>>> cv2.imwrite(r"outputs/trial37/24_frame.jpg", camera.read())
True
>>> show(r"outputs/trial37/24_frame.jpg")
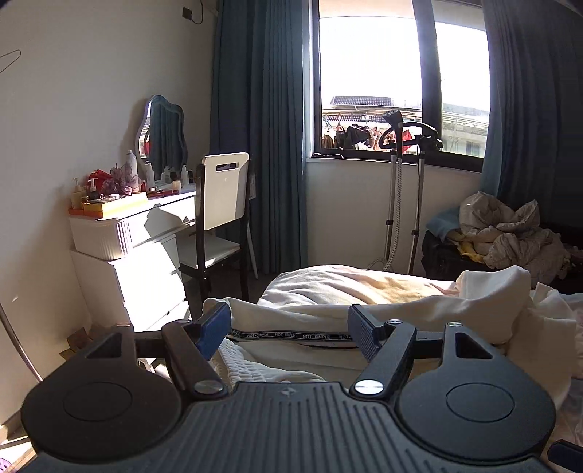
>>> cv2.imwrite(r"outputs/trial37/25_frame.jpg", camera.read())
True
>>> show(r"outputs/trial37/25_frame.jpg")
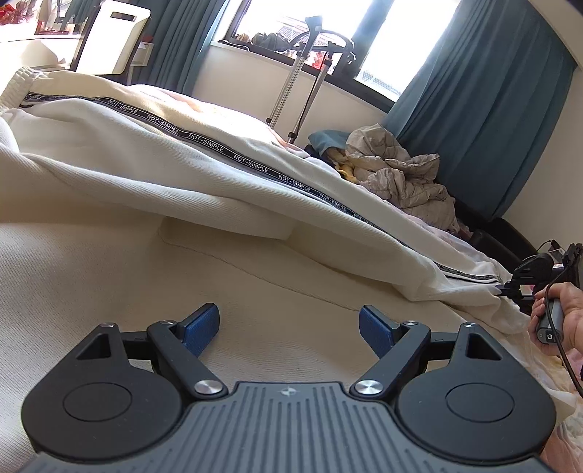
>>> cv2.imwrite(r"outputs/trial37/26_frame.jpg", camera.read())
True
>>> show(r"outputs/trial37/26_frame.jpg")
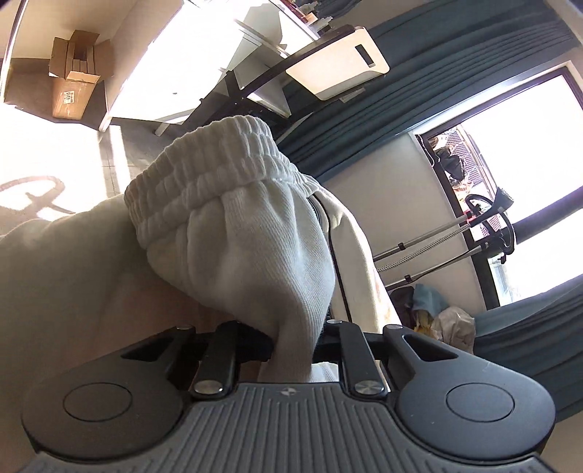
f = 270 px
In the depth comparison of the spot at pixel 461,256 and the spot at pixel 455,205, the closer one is the spot at pixel 461,256.
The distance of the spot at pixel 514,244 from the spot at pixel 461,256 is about 0.26 m.
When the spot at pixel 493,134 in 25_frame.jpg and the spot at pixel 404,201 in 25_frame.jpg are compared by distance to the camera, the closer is the spot at pixel 404,201 in 25_frame.jpg.
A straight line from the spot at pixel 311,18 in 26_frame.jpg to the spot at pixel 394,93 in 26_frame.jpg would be 0.73 m long.
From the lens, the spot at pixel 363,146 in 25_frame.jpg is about 1.24 m away.
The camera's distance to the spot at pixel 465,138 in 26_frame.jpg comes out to 1.41 m.
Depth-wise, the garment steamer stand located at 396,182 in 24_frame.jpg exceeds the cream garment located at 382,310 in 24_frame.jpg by 1.01 m.
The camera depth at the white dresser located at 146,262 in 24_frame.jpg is 0.96 m.
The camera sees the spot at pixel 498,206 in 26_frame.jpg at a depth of 0.95 m.
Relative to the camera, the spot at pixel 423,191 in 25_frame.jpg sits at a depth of 1.16 m.
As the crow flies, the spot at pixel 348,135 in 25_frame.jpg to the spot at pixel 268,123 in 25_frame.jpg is 0.45 m.
